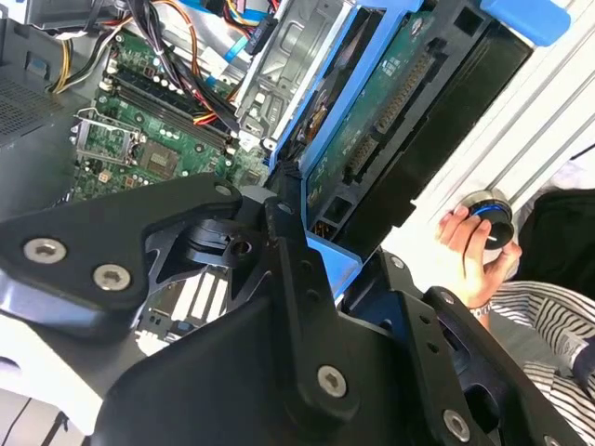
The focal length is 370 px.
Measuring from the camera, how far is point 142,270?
0.070 metres

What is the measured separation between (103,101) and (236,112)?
217 millimetres

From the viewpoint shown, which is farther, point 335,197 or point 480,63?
point 335,197

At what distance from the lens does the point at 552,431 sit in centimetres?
7.9

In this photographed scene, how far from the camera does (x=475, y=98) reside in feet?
0.335

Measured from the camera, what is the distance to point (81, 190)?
1.569 ft

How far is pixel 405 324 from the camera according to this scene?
88 millimetres

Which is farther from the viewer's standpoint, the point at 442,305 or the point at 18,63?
the point at 18,63

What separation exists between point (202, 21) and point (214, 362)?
16.08 inches

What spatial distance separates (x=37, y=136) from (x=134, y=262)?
1.191 feet

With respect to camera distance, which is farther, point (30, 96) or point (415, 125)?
point (30, 96)

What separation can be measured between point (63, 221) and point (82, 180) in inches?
18.31

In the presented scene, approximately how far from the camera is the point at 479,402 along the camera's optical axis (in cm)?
9.4

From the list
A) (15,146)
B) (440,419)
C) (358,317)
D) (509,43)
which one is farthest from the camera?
(15,146)

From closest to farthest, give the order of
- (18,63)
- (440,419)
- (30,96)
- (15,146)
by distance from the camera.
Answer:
(440,419) < (15,146) < (30,96) < (18,63)

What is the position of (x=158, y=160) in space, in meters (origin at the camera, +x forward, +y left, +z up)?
(0.452, 0.168, 0.075)

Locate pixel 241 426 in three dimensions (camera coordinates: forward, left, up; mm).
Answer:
(56, 8, -31)

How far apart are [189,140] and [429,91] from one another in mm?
378

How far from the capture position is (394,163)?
0.114 metres

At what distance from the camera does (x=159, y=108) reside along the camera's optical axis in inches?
16.05

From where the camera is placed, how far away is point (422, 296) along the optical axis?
0.117m

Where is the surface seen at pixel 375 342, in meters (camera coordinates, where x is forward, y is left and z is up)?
(0.086, -0.019, -0.028)

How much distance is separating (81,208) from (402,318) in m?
0.077
